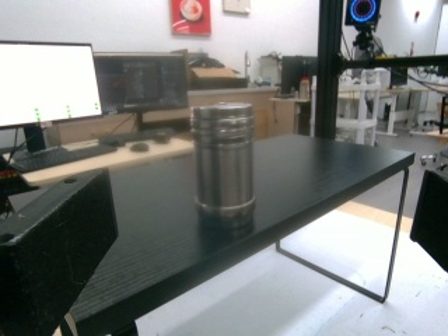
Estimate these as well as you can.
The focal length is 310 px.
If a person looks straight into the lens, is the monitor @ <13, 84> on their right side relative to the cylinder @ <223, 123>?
Yes.
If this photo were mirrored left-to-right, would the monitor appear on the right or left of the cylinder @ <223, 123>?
Right.
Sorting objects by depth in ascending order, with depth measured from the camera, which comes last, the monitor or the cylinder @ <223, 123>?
The monitor.
